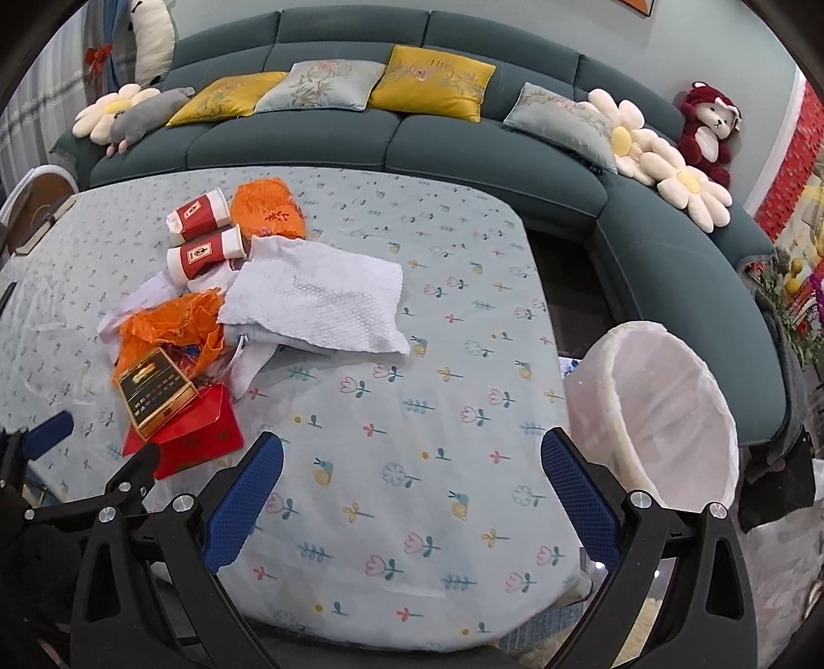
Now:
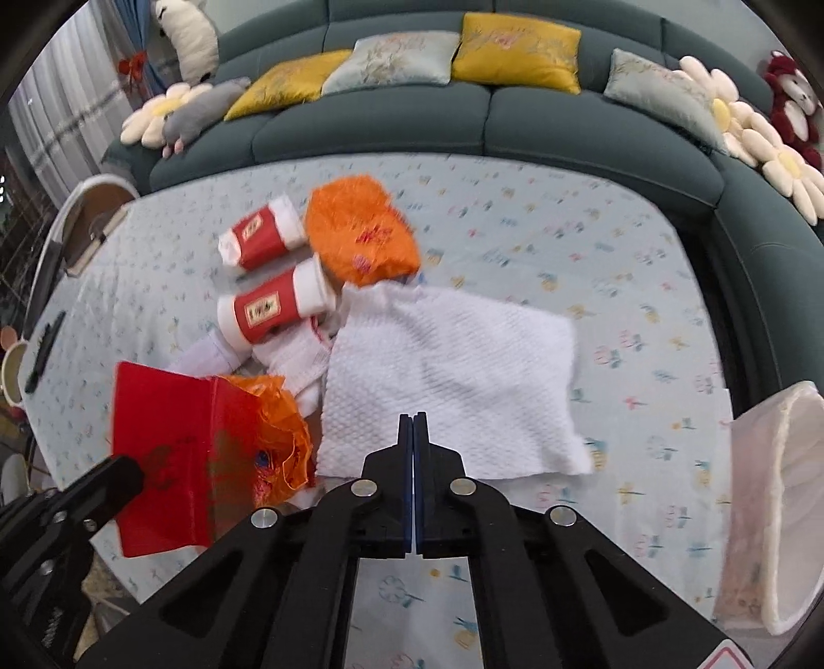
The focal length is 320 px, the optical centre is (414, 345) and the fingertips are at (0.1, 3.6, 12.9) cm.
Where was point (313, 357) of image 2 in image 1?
[226, 282]
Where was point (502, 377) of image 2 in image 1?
[345, 287]
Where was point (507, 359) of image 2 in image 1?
[350, 279]
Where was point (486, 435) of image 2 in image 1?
[331, 319]
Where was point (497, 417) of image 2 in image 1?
[339, 309]
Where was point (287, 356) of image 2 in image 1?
[210, 283]
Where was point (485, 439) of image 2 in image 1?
[330, 321]
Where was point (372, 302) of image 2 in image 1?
[268, 246]
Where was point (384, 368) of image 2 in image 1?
[269, 279]
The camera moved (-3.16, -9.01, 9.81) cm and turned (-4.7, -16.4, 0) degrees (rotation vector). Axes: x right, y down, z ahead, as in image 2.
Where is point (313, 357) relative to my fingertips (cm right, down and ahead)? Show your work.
Match in image 1: (226, 282)
Lens distortion: too large to triangulate
Depth by eye ≈ 19.0 cm
Right of the camera ≈ -6.2 cm
Down from the camera ≈ 0.7 cm
Offset = (right, down, depth) − fingertips = (-6.2, 0.7, 19.0) − (0.1, 3.6, 12.9) = (-6.3, -2.9, 6.1) cm
Between the fingers? no
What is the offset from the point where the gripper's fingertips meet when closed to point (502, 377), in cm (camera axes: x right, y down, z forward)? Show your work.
Match in image 1: (345, 287)
Lens distortion: small
With the camera's turn undone = (345, 287) rotated by (4.7, 16.4, 0) degrees = (437, 261)
Disparity in y = 261 − 377 = -116 px
Pixels from centre = 261 − 345 = -84 px
Depth = (focal length × move down − pixels from centre × move ahead) / disparity = (320 × (-9.01) − (-84) × 9.81) / (-116) = (-2883.2 − (-824.04)) / (-116) = -2059.16 / (-116) = 17.8 cm
Right of the camera ≈ 5.1 cm
Down from the camera ≈ 1.8 cm
Offset = (right, down, depth) − fingertips = (5.1, 1.8, 17.8) − (0.1, 3.6, 12.9) = (5.0, -1.8, 4.9) cm
Between the fingers? no
